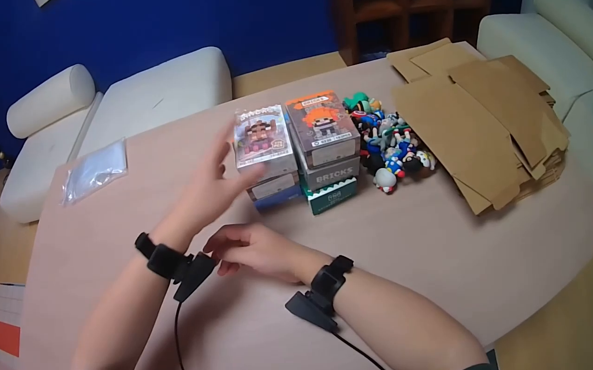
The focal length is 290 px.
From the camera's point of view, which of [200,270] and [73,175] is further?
[73,175]

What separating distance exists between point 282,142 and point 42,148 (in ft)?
6.509

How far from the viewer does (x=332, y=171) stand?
0.417 m

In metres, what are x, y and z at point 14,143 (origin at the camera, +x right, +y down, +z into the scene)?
(-2.524, -0.297, 1.616)

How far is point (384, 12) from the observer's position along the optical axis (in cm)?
142.7

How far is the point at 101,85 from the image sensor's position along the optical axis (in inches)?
67.33

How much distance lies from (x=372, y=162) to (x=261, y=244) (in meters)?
0.231

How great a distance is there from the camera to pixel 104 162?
23.56 inches

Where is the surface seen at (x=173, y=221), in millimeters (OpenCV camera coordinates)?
(-140, 45, 308)

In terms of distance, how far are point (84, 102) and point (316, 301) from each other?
216.7 cm

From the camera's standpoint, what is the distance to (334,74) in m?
0.615

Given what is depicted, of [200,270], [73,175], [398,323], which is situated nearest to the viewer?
[398,323]

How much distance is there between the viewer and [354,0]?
1386mm

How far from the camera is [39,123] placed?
5.113ft

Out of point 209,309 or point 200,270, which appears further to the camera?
point 209,309

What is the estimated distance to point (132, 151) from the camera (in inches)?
24.34

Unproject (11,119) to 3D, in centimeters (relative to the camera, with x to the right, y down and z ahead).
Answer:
(-233.4, -47.4, 141.8)

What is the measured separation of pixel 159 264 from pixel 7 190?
2.126 metres

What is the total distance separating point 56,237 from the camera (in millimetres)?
518

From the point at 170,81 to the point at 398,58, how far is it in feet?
4.630

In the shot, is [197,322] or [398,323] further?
[197,322]

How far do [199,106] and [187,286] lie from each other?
1199 mm

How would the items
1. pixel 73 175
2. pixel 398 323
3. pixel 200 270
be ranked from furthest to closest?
1. pixel 73 175
2. pixel 200 270
3. pixel 398 323
